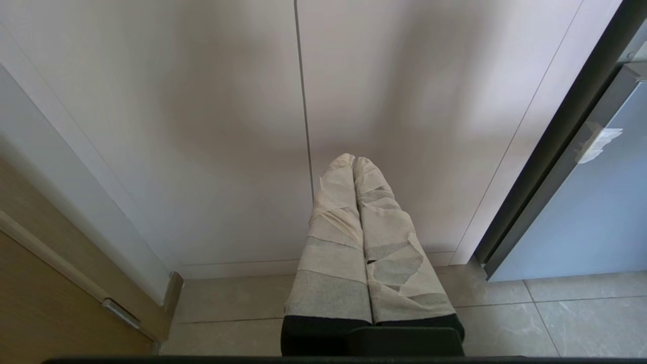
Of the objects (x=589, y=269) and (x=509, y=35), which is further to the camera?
(x=589, y=269)

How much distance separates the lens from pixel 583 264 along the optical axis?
3.380ft

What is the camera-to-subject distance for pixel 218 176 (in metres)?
0.765

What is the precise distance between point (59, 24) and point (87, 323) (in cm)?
58.5

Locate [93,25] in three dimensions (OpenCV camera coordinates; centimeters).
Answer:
(-34.3, -23.8, 50.4)

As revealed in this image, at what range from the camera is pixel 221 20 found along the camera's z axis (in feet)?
1.681

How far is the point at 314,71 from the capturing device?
1.926 ft

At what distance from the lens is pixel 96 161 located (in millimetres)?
697

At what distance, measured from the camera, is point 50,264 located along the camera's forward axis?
0.621 m

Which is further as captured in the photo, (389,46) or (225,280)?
(225,280)

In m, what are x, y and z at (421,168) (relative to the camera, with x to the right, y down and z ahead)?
(0.238, -0.036, 0.790)

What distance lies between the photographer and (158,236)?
3.007ft

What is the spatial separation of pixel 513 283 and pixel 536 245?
25.2cm

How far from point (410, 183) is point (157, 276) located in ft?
2.535

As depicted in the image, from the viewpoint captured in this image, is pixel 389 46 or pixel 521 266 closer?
pixel 389 46

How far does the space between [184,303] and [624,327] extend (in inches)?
54.69

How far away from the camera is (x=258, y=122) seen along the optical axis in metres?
0.660

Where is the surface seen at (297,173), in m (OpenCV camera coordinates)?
(-0.055, -0.024, 0.776)

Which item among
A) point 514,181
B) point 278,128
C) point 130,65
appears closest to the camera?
point 130,65

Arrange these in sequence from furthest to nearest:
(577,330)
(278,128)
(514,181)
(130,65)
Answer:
1. (577,330)
2. (514,181)
3. (278,128)
4. (130,65)

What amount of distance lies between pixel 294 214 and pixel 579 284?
1.001 metres

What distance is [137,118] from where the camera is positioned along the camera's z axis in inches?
24.87

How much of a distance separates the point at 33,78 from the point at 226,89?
30.9cm
